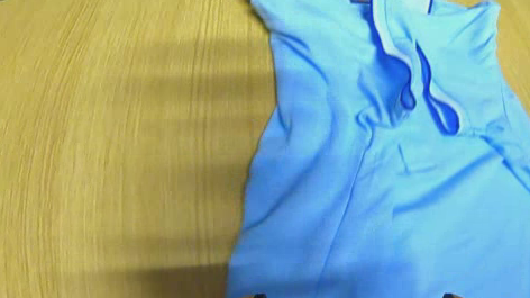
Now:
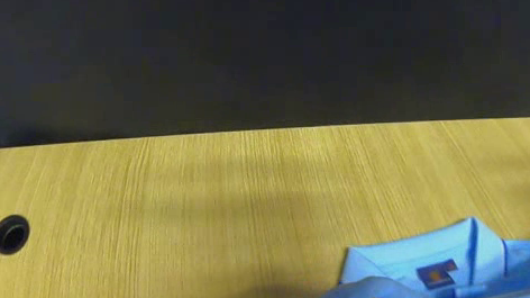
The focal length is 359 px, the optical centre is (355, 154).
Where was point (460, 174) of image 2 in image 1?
out of view
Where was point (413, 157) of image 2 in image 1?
out of view
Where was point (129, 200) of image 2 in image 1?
out of view
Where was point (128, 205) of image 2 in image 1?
out of view
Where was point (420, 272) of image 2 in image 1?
out of view
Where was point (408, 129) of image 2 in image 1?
out of view
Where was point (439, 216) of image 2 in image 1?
out of view
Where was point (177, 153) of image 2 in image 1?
out of view
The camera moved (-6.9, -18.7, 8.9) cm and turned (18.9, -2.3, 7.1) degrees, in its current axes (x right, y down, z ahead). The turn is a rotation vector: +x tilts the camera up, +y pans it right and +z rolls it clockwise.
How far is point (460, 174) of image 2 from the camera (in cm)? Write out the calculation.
Match in image 1: out of view, so can't triangulate
Estimated depth ~ 43.4 cm
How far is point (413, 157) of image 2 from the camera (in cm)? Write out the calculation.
Match in image 1: out of view, so can't triangulate
Estimated depth ~ 44.5 cm
